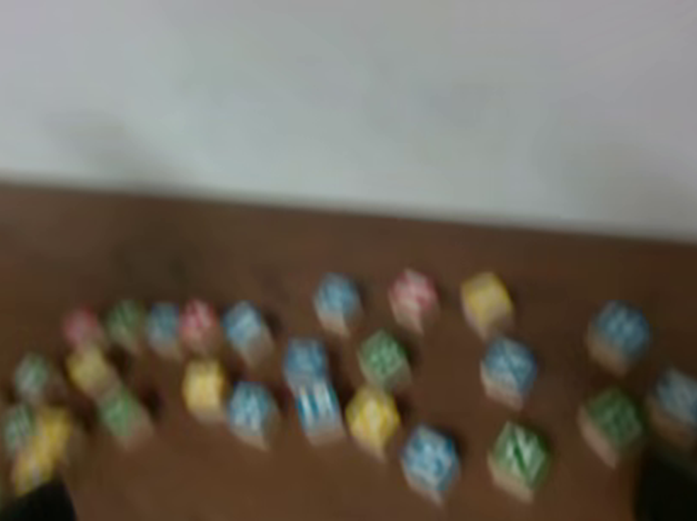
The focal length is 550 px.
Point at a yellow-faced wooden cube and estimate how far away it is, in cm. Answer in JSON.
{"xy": [203, 377], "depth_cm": 47.6}
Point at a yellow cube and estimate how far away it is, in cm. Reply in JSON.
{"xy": [370, 411], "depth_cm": 43.8}
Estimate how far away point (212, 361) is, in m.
0.521
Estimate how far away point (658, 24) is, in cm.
35.2
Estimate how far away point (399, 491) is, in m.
0.413
